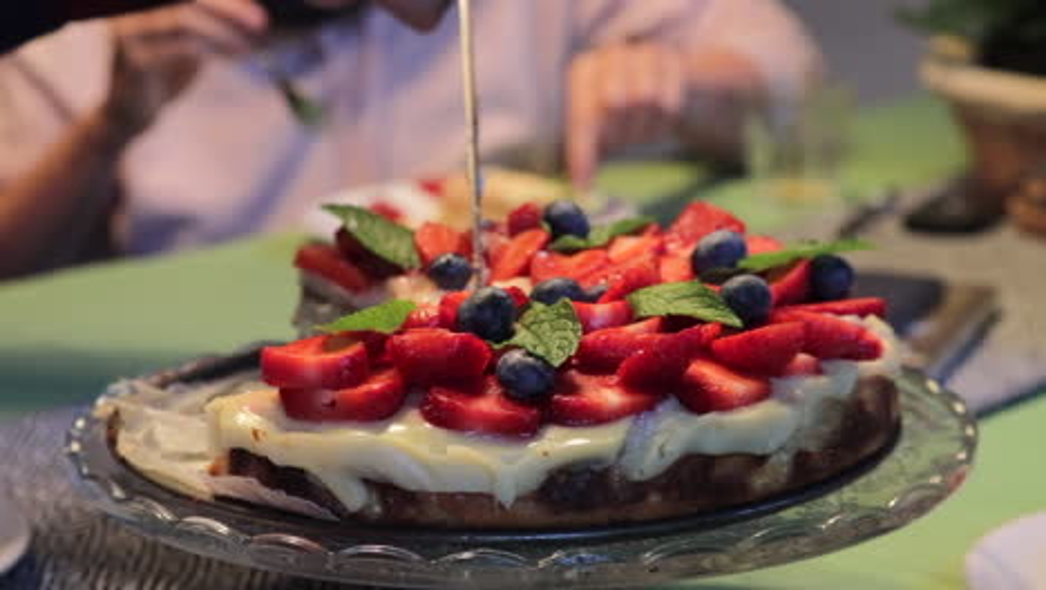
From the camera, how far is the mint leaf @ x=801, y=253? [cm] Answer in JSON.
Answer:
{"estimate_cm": 79.5}
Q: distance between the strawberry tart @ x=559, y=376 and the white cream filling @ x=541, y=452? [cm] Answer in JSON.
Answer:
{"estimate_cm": 3.1}
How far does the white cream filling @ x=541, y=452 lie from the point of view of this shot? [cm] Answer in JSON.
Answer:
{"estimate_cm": 69.9}
